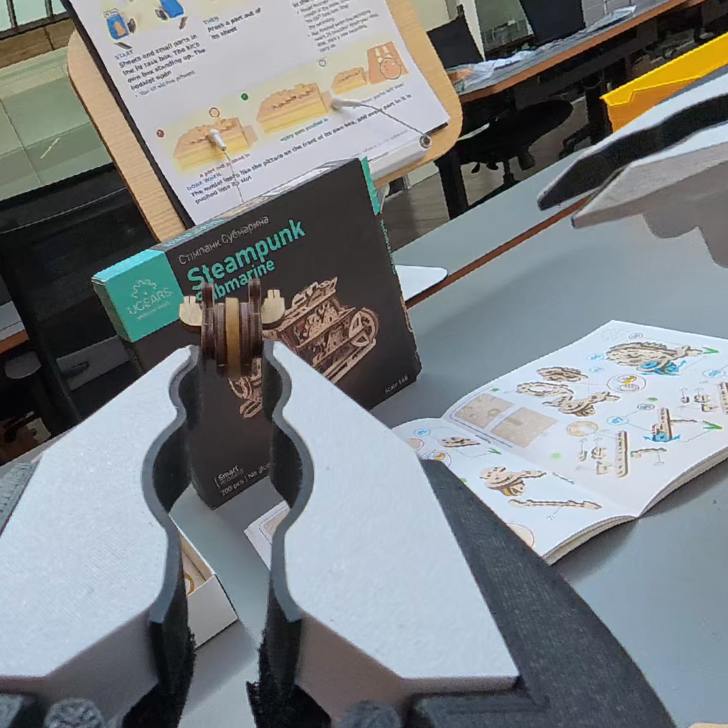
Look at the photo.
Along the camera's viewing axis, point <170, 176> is 483 mm out.
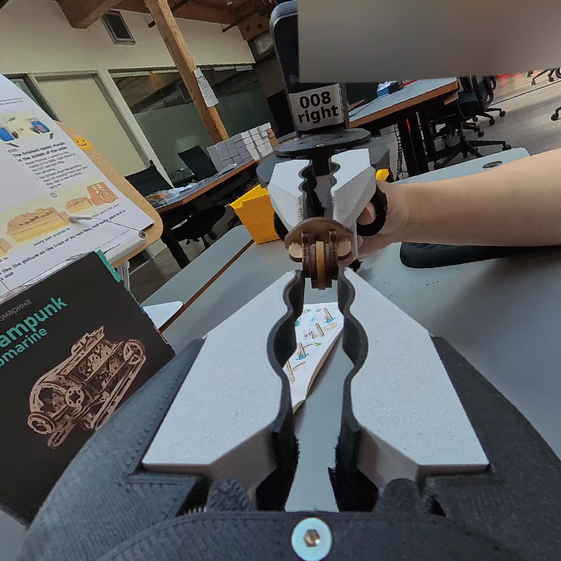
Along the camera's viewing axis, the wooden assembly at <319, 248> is 141 mm out.
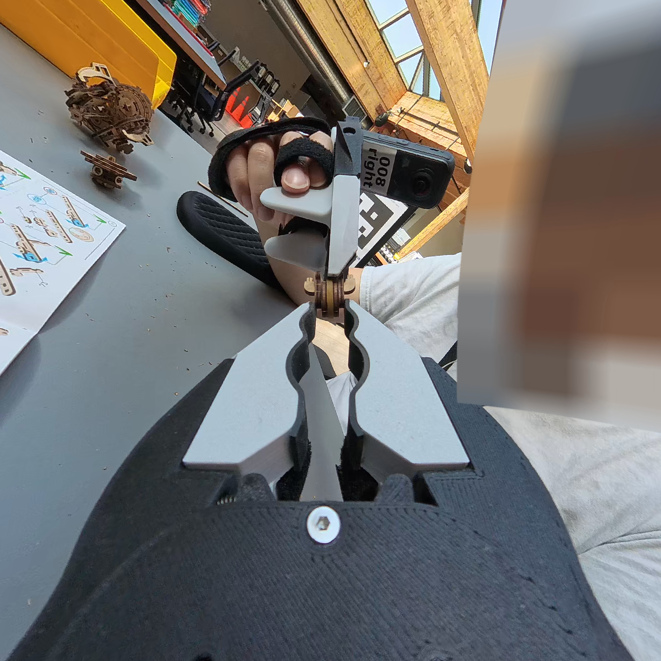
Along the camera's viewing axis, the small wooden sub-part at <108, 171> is 271 mm out.
